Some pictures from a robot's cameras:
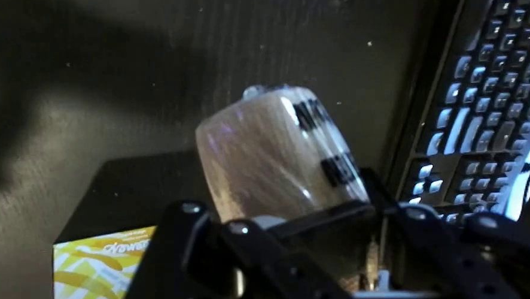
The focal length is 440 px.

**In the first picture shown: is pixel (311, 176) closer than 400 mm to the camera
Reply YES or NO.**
YES

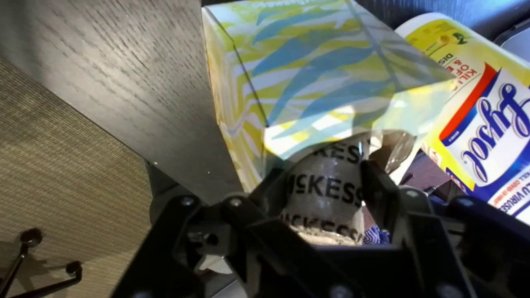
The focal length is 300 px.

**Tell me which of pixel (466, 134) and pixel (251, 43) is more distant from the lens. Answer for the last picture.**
pixel (466, 134)

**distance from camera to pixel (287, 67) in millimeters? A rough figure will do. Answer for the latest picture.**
158 mm

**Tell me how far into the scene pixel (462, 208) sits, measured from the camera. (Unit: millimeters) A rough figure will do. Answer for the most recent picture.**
115 mm

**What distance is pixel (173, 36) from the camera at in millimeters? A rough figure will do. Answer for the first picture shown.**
280 mm

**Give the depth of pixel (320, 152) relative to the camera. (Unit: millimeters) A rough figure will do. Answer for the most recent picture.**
153 mm

